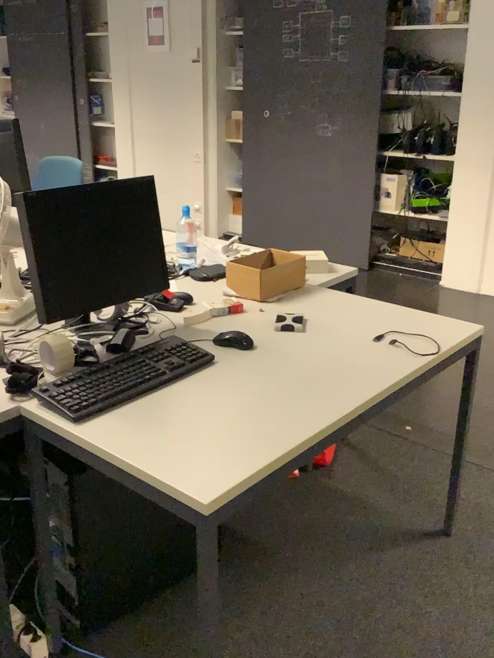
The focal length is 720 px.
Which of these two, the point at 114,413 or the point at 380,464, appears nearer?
the point at 114,413

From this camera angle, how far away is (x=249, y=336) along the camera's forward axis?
203 centimetres

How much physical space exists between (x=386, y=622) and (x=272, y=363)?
80 centimetres

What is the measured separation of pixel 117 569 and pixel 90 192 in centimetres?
104

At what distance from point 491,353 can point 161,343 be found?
211 cm

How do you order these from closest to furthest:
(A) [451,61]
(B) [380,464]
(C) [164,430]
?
(C) [164,430] < (B) [380,464] < (A) [451,61]

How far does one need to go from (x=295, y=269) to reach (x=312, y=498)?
2.68 ft

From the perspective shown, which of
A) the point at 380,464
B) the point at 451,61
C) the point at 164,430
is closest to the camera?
the point at 164,430

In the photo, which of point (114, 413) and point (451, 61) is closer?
point (114, 413)

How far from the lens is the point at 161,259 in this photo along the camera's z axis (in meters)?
2.22

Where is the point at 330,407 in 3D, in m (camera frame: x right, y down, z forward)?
(0.19, 0.18, 1.66)

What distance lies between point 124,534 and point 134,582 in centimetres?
17

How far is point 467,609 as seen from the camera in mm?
2072

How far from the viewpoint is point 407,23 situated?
4.60 metres

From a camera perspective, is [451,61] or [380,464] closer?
[380,464]

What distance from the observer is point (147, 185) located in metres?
2.15

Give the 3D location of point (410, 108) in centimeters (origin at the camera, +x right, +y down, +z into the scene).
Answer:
(111, -150, 487)

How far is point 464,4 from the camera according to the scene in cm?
430

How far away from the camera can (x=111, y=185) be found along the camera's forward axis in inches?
77.8

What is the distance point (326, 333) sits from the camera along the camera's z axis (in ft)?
6.76

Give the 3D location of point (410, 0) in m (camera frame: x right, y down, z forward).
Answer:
(1.03, -2.07, 4.51)

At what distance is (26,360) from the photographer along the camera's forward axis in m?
1.85

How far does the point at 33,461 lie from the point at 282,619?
82 centimetres
